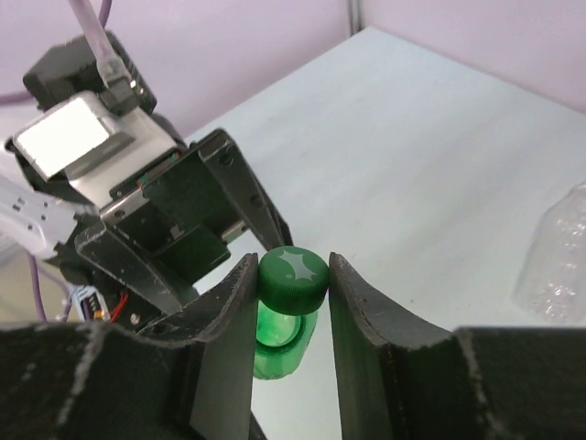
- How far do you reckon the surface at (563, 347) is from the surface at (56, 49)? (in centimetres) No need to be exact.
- 30 cm
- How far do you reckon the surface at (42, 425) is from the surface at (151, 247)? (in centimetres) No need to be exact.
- 23 cm
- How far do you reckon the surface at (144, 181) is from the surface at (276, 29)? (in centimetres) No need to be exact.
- 73 cm
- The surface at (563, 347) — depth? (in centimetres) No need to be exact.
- 3 cm
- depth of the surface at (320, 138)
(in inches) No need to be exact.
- 27 in
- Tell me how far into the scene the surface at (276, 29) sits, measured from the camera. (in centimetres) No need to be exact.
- 81 cm
